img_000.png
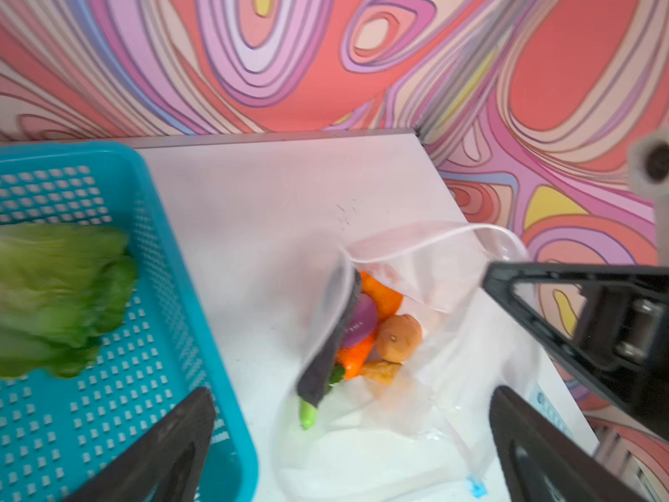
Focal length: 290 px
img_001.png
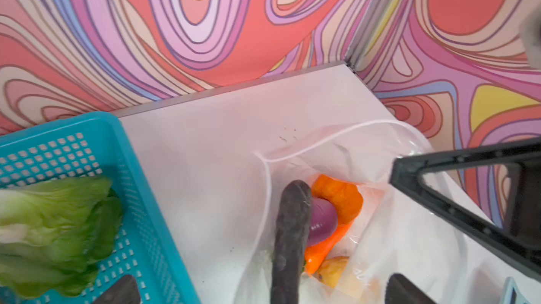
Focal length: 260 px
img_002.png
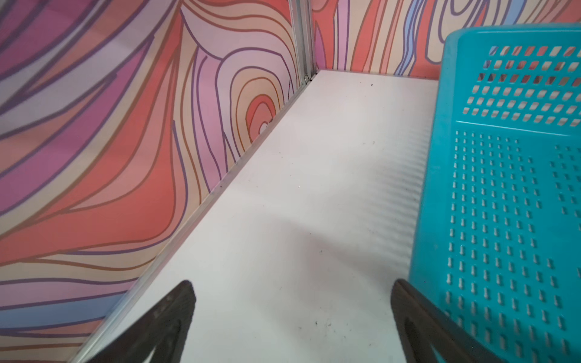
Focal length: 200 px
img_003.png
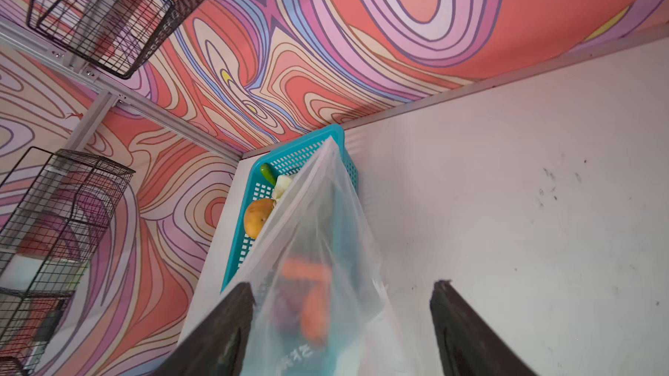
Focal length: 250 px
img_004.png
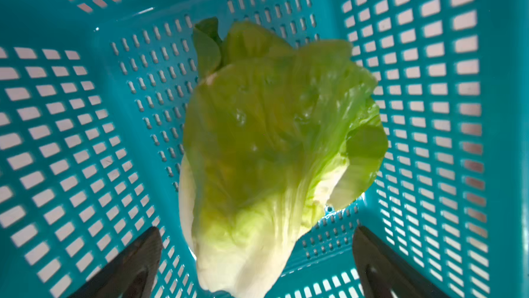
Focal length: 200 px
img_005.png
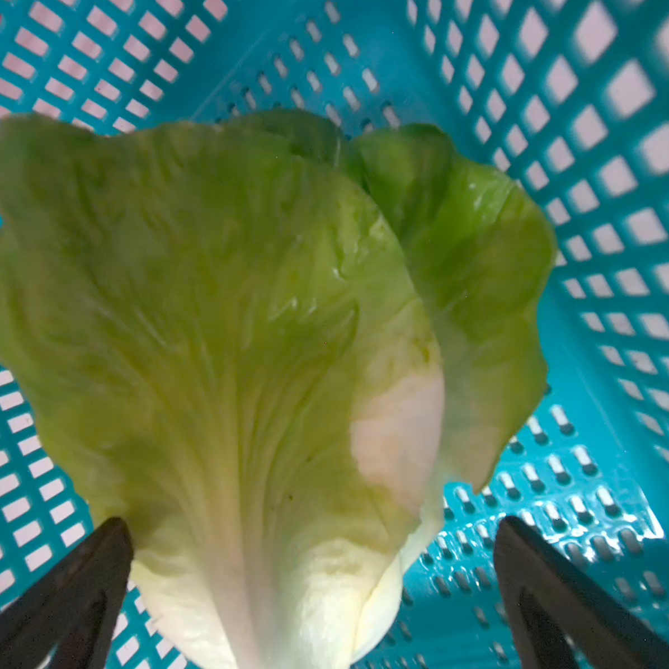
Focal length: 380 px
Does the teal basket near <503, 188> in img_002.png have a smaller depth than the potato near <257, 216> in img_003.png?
yes

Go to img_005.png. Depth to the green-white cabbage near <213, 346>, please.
78 mm

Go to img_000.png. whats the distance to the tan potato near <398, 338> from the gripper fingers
294 mm

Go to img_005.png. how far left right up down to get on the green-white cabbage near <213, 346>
20 mm left, then 49 mm up

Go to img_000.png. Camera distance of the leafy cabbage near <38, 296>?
233 mm

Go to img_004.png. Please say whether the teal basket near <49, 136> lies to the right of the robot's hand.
no

